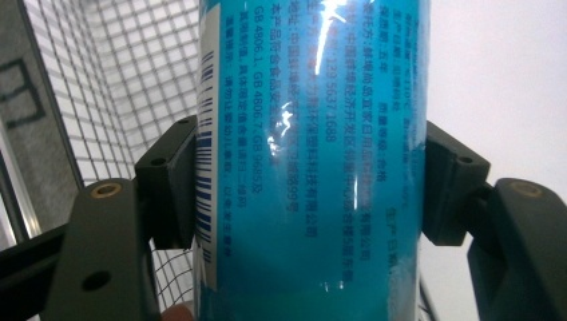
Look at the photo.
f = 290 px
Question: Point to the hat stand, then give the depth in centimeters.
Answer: I can't see the hat stand here.

Question: How far is the surface at x=345, y=293 from me, looking through this camera?
Answer: About 6.9 cm from the camera.

Question: How far does the camera sit from the surface at x=272, y=226?
Answer: It's roughly 7.0 cm from the lens.

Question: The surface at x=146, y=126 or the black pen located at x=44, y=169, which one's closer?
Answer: I don't see any black pen in this image.

Question: Where in the image do you see a blue can, and how far from the camera (in centimeters)?
Answer: x=310, y=166, 6.9 cm

